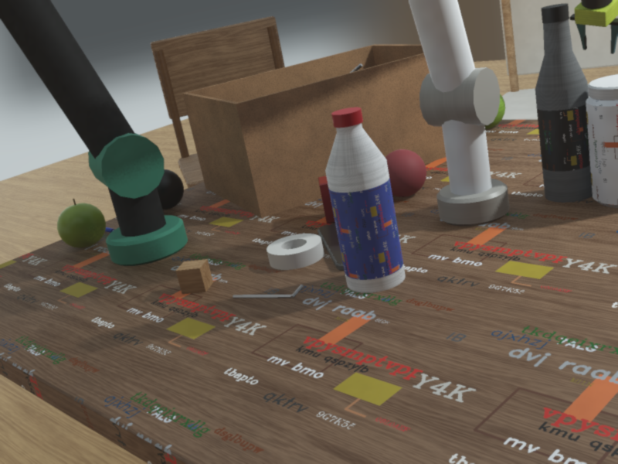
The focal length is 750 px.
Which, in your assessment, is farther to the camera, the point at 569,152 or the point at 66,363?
the point at 569,152

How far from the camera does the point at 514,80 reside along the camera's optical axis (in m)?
2.515

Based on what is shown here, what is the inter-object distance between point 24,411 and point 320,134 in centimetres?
139.2

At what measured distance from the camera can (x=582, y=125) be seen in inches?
35.04

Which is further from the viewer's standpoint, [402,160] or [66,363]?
[402,160]

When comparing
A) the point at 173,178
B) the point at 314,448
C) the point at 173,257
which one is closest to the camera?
the point at 314,448

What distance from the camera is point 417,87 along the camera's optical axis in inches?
45.95

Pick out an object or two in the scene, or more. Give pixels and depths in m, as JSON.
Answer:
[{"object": "ball", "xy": [405, 172], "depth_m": 1.025}, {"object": "hex key", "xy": [268, 295], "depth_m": 0.820}, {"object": "block", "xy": [195, 276], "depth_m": 0.868}]

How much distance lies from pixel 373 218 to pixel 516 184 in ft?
1.137

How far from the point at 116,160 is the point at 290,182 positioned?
0.863 ft

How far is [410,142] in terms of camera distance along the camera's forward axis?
1183 millimetres

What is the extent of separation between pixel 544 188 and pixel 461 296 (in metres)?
0.281

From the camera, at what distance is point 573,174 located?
90.7 centimetres

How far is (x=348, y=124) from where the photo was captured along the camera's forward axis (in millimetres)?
741

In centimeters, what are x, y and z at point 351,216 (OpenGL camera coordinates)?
(4.2, 1.5, -75.9)

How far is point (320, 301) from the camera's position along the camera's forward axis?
0.786 metres

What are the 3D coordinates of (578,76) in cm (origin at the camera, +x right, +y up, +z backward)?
(31.5, 18.1, -87.7)

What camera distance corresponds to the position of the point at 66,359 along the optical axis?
2.534ft
